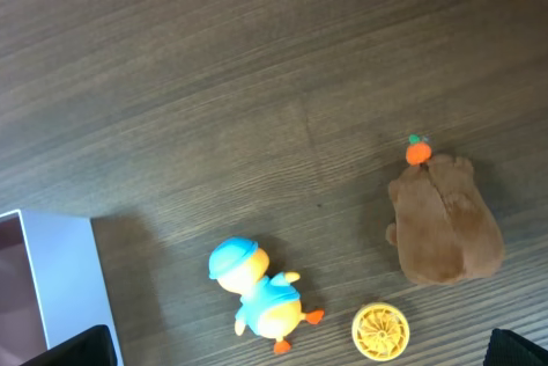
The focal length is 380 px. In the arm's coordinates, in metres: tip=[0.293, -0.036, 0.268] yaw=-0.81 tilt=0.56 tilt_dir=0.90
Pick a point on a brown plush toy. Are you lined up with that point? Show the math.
Brown plush toy: at (443, 233)
Where the gripper would land: (328, 278)
Gap right in the image ≈ 0.089 m
Gap up in the image ≈ 0.040 m
Image right, in the arm's axes = (cos(yaw), sin(yaw)) = (cos(-0.81), sin(-0.81)) = (0.689, -0.724)
Image up, in the arm's axes = (-sin(yaw), cos(yaw)) = (0.724, 0.689)
Move = gap right × image right + gap up × image up = 0.089 × (0.689, -0.724) + 0.040 × (0.724, 0.689) = (0.090, -0.037) m
New position = tip + move = (0.293, -0.036) + (0.090, -0.037) = (0.383, -0.073) m
Distance to move = √(0.090² + (-0.037)²) = 0.097 m
Lined up (within 0.02 m)? 0.097 ≥ 0.02, so no
